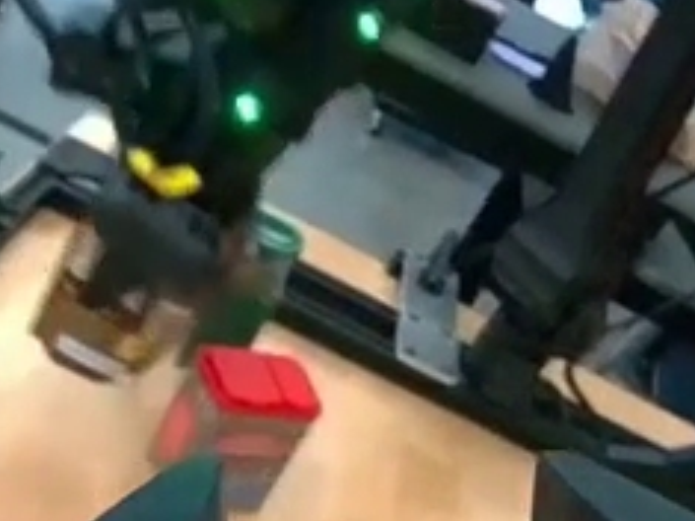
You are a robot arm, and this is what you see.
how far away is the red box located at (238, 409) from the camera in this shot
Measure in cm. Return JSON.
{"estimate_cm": 47.5}
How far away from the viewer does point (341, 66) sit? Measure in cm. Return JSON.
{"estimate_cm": 41.4}
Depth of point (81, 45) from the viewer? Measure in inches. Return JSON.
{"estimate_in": 15.8}
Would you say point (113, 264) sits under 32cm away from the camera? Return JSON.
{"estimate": false}
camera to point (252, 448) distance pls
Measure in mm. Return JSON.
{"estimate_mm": 500}
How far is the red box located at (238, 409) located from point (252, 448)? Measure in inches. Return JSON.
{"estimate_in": 1.4}
